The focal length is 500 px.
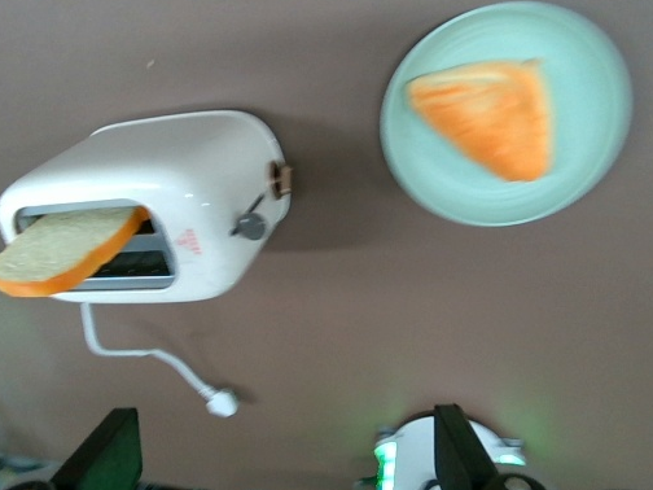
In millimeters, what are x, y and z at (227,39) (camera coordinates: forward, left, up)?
(471, 95, 197)

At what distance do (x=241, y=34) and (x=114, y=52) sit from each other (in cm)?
14.2

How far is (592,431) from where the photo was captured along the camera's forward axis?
2.040 feet

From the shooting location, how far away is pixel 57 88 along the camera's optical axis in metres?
0.538

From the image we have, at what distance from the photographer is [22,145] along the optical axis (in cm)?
58.8

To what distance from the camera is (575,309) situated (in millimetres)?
539

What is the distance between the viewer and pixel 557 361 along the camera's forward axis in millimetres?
579

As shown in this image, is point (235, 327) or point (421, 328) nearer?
point (421, 328)

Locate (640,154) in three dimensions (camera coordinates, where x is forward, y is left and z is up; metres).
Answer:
(0.443, -0.281, 0.081)

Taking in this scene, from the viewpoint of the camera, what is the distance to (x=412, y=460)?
63.9 cm

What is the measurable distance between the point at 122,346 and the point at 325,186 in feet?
1.394

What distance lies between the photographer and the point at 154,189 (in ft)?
1.252

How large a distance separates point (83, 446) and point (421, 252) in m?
0.459

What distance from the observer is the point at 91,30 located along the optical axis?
0.495 meters

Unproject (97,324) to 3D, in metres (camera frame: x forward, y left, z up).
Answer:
(0.725, 0.333, -0.116)

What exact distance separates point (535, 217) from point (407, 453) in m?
0.364

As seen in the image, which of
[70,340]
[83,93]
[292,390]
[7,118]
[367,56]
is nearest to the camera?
[367,56]

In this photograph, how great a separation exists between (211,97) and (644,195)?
0.428 meters

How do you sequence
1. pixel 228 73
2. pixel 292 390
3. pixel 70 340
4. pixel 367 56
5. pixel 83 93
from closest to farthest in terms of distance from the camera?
pixel 367 56, pixel 228 73, pixel 83 93, pixel 292 390, pixel 70 340

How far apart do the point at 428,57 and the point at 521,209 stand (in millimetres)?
169

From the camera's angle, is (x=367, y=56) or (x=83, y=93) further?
(x=83, y=93)

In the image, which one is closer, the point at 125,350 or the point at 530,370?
the point at 530,370

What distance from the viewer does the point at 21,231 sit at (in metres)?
0.439
